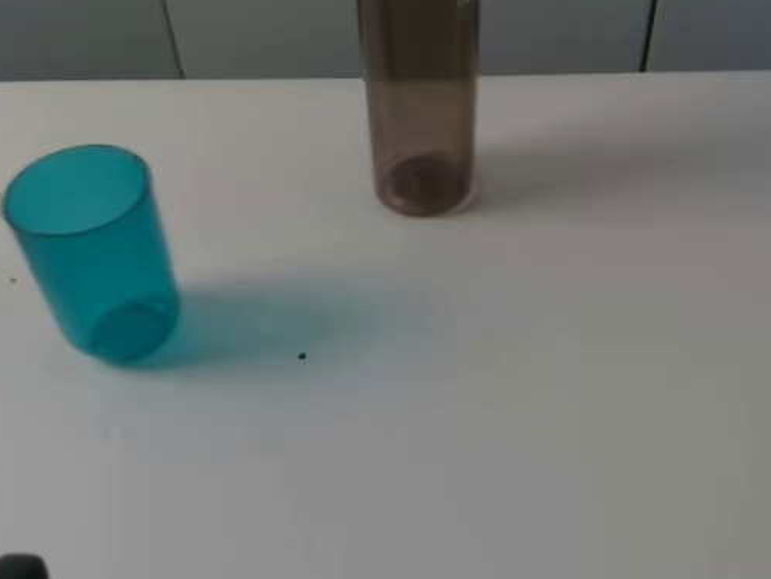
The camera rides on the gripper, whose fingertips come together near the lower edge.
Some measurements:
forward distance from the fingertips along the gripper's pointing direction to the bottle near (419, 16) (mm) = 413
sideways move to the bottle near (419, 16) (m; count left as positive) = -0.027
